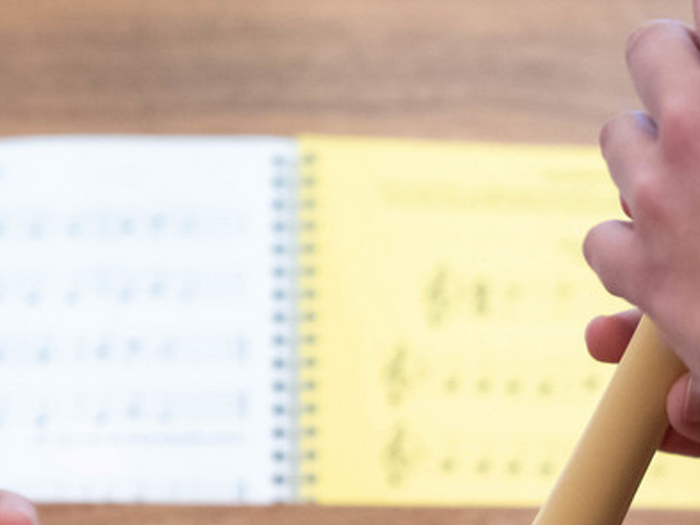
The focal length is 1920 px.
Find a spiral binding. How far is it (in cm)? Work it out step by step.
Pixel: (298, 323)
Edges: (298, 148), (298, 500)
Apparent size = 500 − 148 = 352 px
Real size ≈ 13.5 cm
Distance from the camera = focal length × real size ÷ apparent size = 1920 × 13.5 ÷ 352 = 73.6 cm
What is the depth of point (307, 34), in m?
0.807
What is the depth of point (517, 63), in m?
0.809
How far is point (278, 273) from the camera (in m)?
0.738
